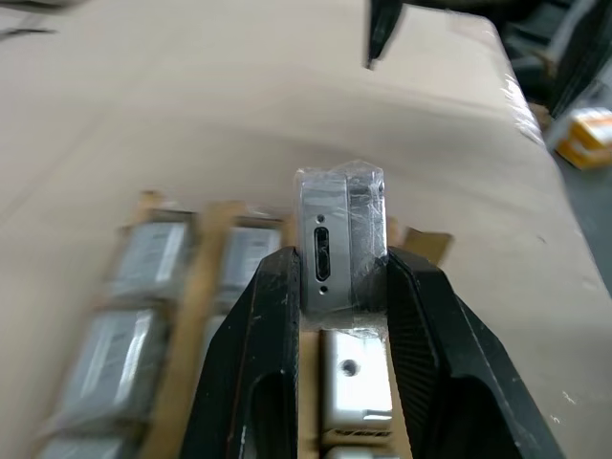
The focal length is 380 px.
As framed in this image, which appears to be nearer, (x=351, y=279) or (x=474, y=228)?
(x=351, y=279)

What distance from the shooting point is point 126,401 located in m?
0.139

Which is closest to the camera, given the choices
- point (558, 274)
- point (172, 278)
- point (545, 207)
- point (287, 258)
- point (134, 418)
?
point (287, 258)

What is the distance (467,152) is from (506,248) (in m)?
0.109

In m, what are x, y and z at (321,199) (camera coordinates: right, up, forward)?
(0.004, 0.008, 0.095)

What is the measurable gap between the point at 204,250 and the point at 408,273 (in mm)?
131

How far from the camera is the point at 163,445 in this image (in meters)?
0.134

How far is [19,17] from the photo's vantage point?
1.410 ft

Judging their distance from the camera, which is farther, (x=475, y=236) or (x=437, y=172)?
(x=437, y=172)

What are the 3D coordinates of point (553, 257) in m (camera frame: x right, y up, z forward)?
(0.173, -0.017, 0.261)

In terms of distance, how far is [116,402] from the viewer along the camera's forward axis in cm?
13.7

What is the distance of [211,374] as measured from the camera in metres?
0.061

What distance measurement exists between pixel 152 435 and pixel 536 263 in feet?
0.823

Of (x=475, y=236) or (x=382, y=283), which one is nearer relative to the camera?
(x=382, y=283)

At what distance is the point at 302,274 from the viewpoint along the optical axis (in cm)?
9.3

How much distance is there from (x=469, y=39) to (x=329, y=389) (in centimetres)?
52.9

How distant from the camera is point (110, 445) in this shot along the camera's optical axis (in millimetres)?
129

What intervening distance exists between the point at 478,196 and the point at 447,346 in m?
0.264

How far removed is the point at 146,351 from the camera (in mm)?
150

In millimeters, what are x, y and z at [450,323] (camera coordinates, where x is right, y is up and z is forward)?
(25, -16, 65)

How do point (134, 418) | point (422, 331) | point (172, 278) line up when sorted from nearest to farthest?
point (422, 331)
point (134, 418)
point (172, 278)

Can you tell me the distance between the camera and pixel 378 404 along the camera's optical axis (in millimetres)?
140

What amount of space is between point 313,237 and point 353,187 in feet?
0.054
